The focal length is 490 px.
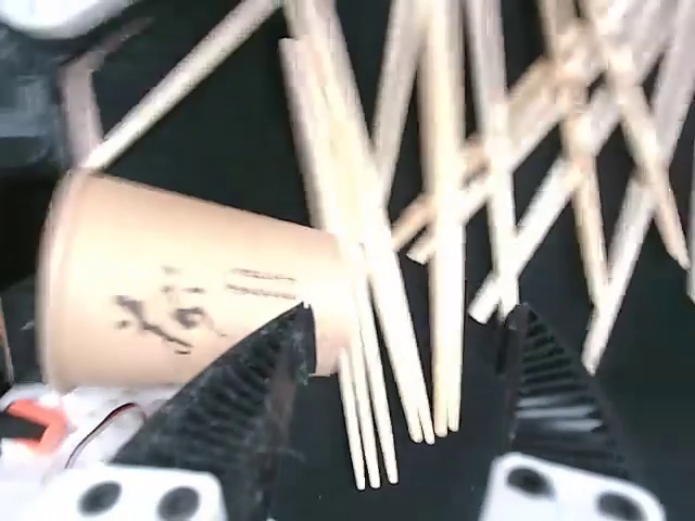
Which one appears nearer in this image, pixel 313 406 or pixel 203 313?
pixel 203 313

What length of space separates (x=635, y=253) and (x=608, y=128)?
0.06 metres

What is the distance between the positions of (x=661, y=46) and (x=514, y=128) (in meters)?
0.08

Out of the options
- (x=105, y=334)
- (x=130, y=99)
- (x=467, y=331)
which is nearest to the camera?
(x=105, y=334)

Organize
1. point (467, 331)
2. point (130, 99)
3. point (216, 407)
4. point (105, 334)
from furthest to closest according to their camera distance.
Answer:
1. point (467, 331)
2. point (130, 99)
3. point (105, 334)
4. point (216, 407)

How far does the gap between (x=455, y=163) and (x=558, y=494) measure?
0.16m

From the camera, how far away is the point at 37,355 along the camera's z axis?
0.649 feet

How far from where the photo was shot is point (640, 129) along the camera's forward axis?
22.4cm

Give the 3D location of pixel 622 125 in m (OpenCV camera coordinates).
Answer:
(0.126, -0.057, 0.222)

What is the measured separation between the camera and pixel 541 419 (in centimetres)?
9.1

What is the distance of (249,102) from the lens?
0.19 metres

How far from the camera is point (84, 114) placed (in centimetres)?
18.2

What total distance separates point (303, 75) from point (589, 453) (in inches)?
6.31

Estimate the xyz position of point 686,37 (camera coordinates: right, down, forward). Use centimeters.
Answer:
(15.4, -9.6, 21.7)

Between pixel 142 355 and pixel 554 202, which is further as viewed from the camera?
pixel 554 202

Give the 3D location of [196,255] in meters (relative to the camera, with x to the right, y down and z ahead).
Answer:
(-0.044, 0.001, 0.148)

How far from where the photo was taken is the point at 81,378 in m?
0.15

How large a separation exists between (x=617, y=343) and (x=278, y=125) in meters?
0.20

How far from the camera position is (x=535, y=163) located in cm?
21.8

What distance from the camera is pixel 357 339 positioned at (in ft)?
0.72

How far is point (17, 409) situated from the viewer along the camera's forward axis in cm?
19.1

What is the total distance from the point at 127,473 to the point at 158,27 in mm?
159

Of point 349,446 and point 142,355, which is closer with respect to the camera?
point 142,355
